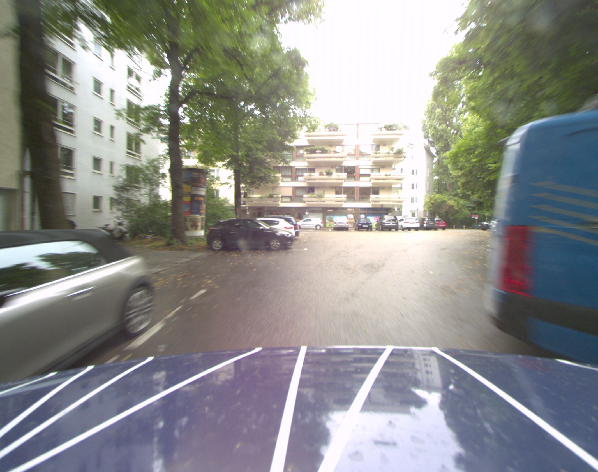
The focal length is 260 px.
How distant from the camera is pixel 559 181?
188cm

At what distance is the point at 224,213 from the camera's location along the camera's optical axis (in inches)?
719

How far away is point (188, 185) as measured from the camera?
13.9m

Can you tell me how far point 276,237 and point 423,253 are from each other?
629 centimetres

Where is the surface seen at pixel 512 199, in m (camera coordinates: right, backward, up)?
(1.76, -2.04, 0.30)

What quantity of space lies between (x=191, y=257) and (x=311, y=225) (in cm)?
2183

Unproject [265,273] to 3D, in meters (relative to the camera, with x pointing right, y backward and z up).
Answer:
(-0.95, -7.49, -1.08)

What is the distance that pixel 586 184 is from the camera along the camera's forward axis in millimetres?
1797

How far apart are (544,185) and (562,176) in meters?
0.12

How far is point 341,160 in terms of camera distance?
3162 centimetres

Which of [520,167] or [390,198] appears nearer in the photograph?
[520,167]

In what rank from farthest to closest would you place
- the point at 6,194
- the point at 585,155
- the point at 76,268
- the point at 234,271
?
the point at 6,194, the point at 234,271, the point at 76,268, the point at 585,155

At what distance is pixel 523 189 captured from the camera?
2.00m

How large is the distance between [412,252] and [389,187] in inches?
932

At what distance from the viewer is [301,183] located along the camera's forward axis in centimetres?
3386

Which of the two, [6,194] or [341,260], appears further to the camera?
[6,194]

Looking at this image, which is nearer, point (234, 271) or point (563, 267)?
point (563, 267)

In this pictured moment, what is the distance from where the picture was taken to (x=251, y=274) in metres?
7.39

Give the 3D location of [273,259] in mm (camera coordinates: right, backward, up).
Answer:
(-984, -9884, -885)

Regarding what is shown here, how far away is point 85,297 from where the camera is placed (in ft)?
8.80

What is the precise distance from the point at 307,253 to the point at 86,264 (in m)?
8.69

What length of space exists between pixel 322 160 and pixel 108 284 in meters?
31.3

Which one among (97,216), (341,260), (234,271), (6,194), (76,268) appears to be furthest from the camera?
(97,216)
